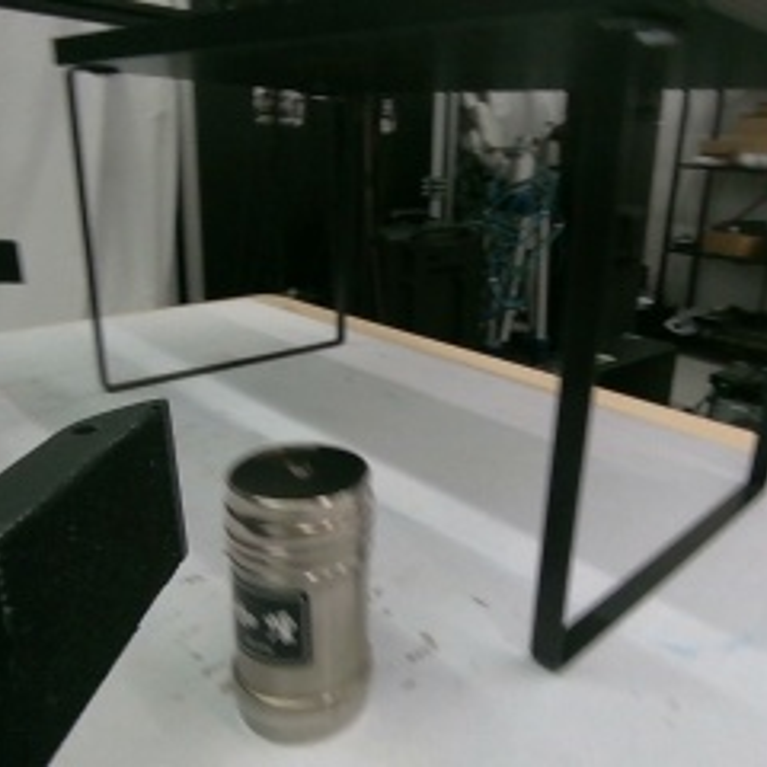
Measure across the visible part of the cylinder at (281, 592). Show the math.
True size ≈ 3.6 cm
Opposite edges: (234, 592), (365, 592)
Size in pixels = 365 - 234 = 131 px
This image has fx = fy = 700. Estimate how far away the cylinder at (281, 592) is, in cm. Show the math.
Depth = focal length × true size / size in pixels = 700 × 3.6 / 131 = 19.2 cm
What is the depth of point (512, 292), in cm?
251.9
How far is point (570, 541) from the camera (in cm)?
21.7
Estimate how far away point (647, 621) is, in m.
0.265
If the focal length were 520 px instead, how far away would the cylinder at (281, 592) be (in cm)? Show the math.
Depth = focal length × true size / size in pixels = 520 × 3.6 / 131 = 14.3 cm
